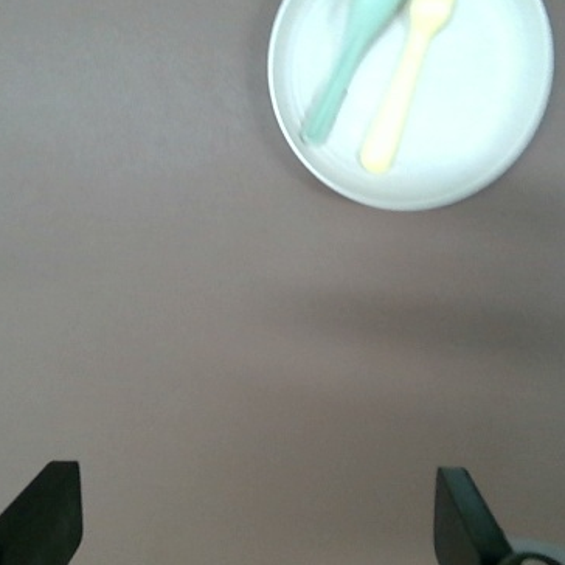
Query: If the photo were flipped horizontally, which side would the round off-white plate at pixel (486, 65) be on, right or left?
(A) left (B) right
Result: A
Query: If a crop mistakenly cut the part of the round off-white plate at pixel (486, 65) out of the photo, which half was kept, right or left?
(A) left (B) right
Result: A
